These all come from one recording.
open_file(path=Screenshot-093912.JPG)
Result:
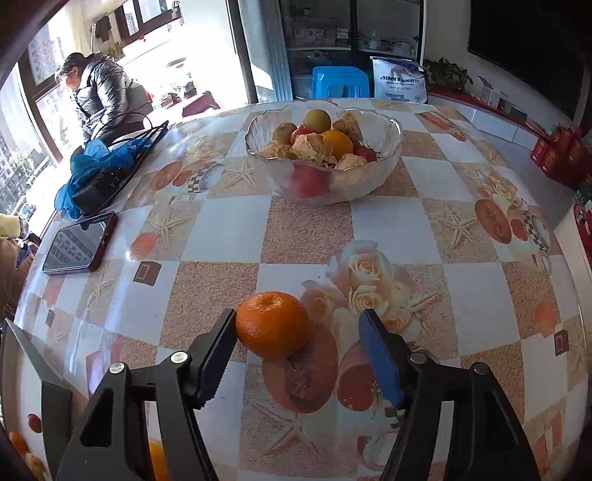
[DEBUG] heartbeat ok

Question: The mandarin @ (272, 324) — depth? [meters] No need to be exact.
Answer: 0.10 meters

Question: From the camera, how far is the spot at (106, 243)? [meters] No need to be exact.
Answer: 0.17 meters

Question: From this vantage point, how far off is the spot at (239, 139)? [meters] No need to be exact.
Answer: 0.25 meters

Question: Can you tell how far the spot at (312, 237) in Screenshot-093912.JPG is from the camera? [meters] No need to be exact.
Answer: 0.16 meters

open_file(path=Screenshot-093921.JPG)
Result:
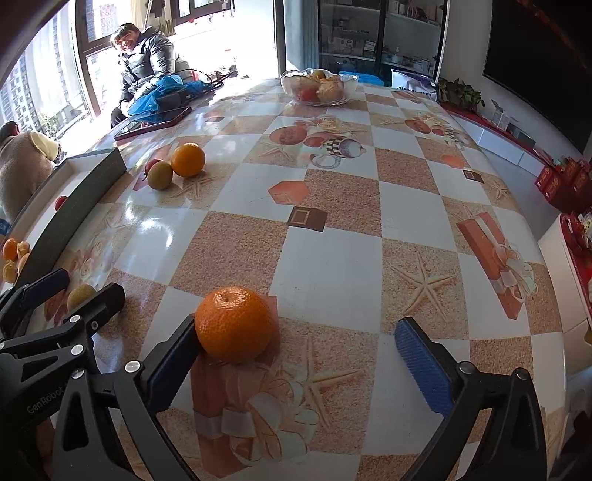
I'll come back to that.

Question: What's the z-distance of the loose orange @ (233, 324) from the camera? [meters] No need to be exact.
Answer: 0.09 meters

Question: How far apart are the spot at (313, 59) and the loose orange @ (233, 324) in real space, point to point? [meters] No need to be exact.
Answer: 1.68 meters

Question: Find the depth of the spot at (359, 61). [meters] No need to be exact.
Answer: 1.22 meters

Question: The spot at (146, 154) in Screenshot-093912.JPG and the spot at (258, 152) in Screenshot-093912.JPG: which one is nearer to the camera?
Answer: The spot at (258, 152) in Screenshot-093912.JPG

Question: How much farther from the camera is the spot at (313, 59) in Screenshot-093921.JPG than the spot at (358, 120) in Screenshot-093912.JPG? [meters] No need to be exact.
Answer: 0.93 meters

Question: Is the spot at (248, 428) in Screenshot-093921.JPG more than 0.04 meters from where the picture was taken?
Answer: Yes

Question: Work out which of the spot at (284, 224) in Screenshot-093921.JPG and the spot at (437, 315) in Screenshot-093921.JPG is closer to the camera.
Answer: The spot at (437, 315) in Screenshot-093921.JPG

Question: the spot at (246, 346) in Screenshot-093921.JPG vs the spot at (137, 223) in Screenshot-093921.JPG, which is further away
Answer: The spot at (137, 223) in Screenshot-093921.JPG

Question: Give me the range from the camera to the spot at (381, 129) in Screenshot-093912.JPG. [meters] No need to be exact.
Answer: 0.17 meters

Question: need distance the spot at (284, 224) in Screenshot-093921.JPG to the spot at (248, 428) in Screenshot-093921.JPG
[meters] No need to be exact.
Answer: 0.12 meters

